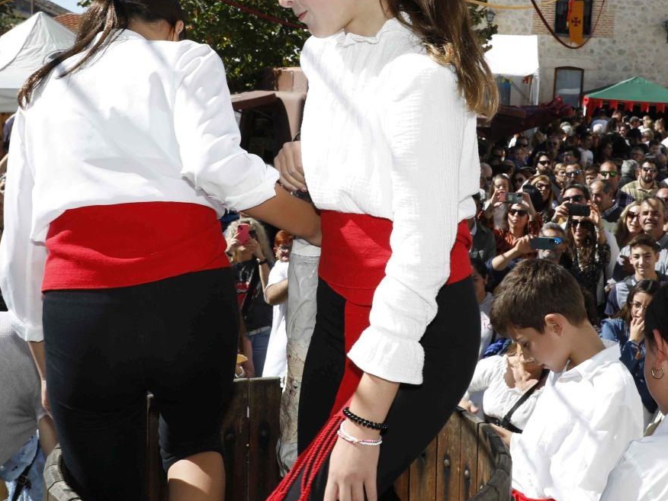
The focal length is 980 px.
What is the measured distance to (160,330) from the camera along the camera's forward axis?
2.05 metres

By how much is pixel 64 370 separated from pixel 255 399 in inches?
40.4

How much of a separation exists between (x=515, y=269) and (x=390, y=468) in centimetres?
179

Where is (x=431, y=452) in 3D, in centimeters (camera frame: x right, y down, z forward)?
(27, 54, 268)

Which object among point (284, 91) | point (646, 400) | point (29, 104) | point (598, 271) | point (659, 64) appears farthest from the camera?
point (659, 64)

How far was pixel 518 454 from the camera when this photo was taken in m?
3.14

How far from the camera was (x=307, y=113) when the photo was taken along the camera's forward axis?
6.58 ft

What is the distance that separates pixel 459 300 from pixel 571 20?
2749cm

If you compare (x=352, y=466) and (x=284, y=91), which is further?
(x=284, y=91)

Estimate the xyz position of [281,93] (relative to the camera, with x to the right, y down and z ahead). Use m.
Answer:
(-0.15, -0.44, 2.76)

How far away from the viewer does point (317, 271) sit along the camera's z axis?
2.15m

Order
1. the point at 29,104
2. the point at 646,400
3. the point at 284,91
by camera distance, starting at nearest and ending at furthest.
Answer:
the point at 29,104 < the point at 284,91 < the point at 646,400

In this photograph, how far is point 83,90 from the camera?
212 centimetres

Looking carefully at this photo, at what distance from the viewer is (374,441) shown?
1.77 metres

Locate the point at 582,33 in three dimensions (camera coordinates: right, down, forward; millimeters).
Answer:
(7244, -6359, 27680)

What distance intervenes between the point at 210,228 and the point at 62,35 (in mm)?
13755

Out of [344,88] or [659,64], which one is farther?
[659,64]

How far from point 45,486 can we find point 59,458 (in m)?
0.22

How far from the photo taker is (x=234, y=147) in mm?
2021

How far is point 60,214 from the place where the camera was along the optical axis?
211 centimetres

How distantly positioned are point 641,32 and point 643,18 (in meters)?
0.41

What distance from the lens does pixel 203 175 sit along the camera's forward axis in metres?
1.99

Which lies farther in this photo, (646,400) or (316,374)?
(646,400)
